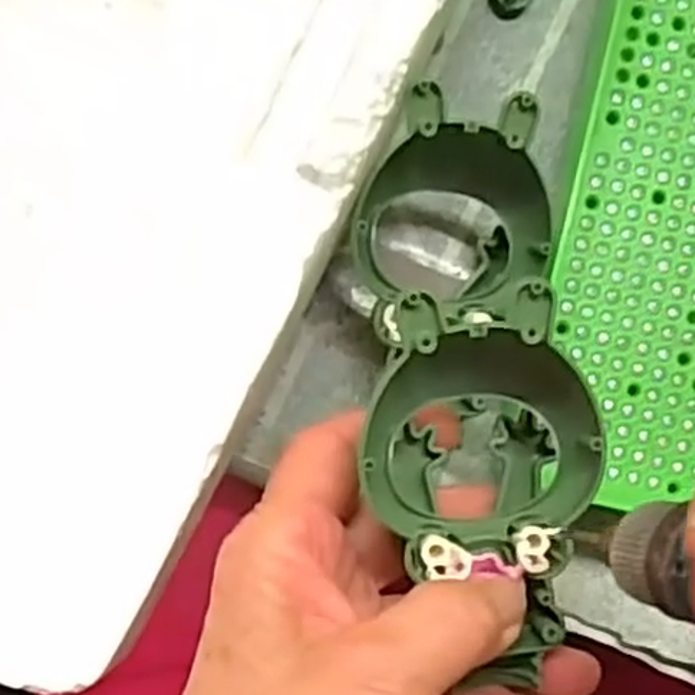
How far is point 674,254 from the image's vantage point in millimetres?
325

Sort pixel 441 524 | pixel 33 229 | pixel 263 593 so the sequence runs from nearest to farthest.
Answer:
pixel 263 593 < pixel 441 524 < pixel 33 229

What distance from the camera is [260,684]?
211 mm

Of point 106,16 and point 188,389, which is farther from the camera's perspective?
point 106,16

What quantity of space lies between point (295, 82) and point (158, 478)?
0.380 feet

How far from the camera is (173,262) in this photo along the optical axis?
11.02 inches

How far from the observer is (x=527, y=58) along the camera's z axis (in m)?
0.340

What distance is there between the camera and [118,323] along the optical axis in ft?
0.911

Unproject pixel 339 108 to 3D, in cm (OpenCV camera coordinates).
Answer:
(-0.2, -6.3, 27.4)

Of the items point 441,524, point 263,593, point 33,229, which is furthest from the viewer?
point 33,229

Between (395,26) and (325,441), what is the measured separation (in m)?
0.115

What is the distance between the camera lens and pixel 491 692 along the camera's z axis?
0.245 meters

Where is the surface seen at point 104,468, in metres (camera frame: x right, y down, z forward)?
(-0.067, 0.034, 0.262)

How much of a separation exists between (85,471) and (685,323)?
0.198 meters

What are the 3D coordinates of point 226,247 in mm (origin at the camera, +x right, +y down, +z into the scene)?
(-34, -26, 277)

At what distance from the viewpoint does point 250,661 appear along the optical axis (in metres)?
0.216

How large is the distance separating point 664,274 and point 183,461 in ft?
0.564

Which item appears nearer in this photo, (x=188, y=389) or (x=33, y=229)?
(x=188, y=389)

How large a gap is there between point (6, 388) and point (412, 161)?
0.453 ft

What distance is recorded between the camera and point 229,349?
265 mm

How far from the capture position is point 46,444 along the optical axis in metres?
0.268

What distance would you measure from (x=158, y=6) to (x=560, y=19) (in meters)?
0.133
